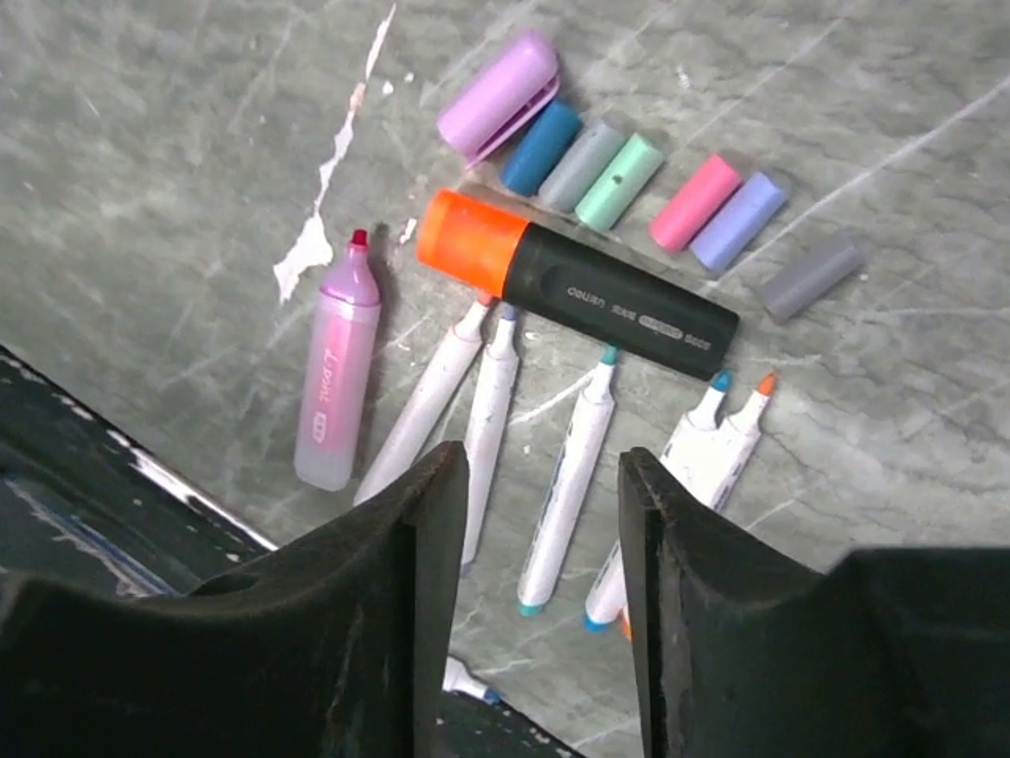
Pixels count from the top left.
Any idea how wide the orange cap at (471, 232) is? 3.2 centimetres
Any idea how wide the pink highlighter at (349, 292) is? 2.2 centimetres
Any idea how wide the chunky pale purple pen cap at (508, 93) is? 1.9 centimetres
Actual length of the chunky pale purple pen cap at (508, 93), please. 4.0 centimetres
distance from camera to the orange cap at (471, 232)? 21.9 centimetres
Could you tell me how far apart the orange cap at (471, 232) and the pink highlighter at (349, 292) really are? 5.3 centimetres
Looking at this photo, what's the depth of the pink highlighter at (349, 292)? 24.0 centimetres
